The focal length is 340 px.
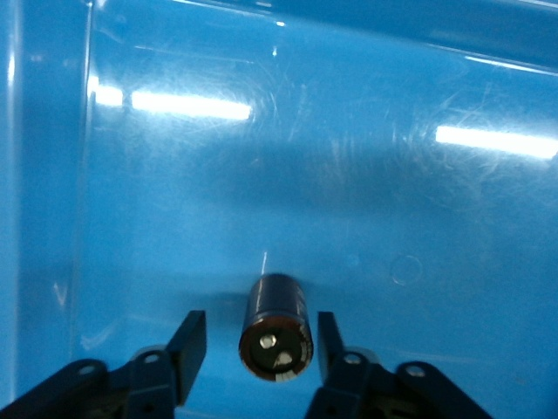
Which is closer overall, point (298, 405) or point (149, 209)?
point (149, 209)

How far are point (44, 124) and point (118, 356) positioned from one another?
0.415ft

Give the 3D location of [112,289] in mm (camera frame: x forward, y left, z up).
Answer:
(179, 90, -40)

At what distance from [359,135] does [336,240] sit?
53mm

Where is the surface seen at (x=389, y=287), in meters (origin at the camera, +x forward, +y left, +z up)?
(0.180, -0.057, -0.040)

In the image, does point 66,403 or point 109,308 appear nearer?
point 66,403

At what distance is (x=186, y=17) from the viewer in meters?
0.152

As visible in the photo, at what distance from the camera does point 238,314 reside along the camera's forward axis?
0.182 meters

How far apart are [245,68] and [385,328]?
0.153m

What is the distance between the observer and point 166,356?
117mm

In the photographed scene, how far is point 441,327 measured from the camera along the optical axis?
185 mm

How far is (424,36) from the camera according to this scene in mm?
151

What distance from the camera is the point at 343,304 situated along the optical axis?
18.1cm

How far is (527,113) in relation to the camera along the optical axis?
6.37 inches

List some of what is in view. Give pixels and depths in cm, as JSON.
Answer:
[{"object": "capacitor", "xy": [276, 325], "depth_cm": 13.5}]

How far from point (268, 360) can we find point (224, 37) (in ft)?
0.471

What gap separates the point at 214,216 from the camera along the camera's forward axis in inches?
6.74

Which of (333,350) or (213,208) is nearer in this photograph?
(333,350)
